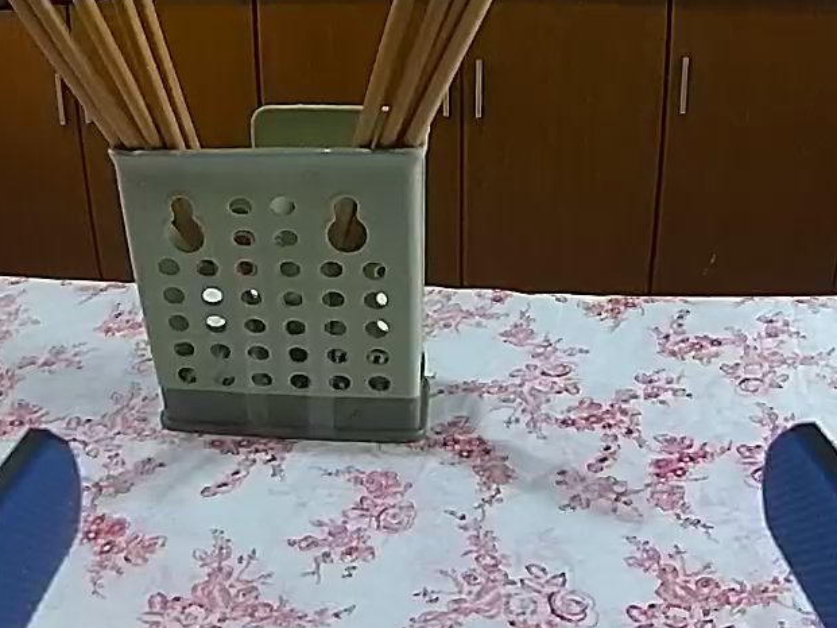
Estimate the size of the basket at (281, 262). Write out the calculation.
Actual span ≈ 15.5 cm
Opposite edges: (268, 107), (272, 435)
Apparent span = √((272 - 268)² + (435 - 107)²) = 328 px
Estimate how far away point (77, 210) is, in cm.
161.4
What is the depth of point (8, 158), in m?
1.578
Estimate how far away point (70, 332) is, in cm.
46.0
